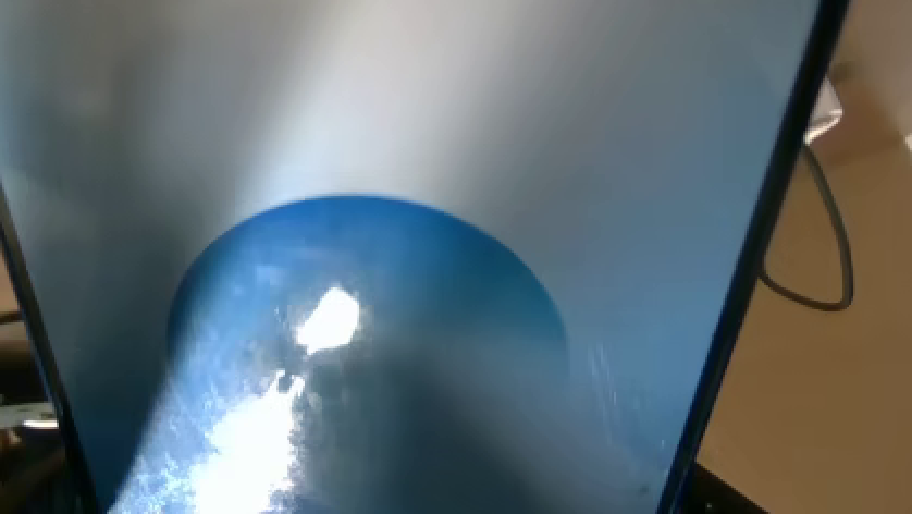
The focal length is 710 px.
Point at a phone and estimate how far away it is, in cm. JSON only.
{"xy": [386, 103], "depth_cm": 6.6}
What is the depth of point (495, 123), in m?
0.07
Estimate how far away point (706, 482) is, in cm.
8.3
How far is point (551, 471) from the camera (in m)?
0.09
